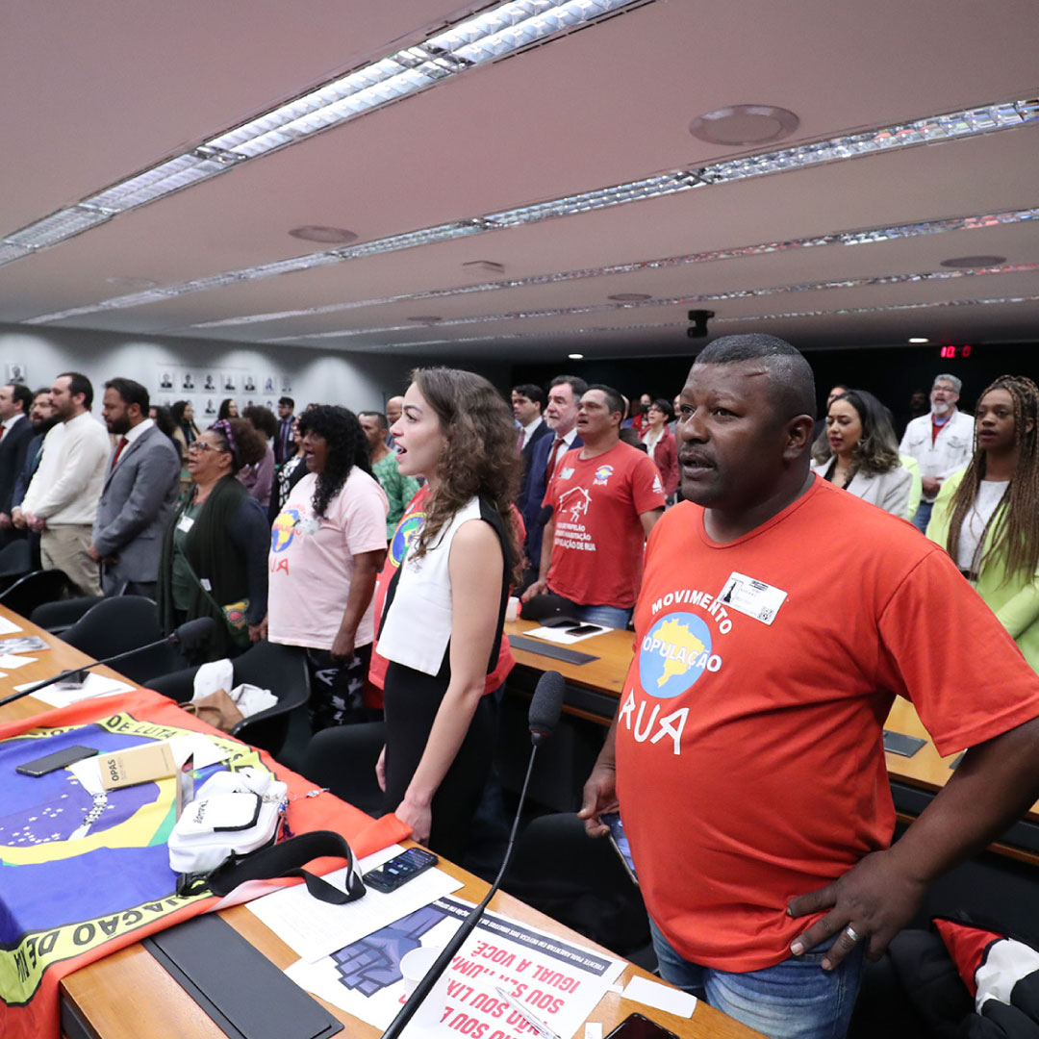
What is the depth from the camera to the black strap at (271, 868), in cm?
125.9
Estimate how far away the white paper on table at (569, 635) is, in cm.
308.6
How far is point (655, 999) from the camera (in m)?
1.050
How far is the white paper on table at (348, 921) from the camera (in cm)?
120.5
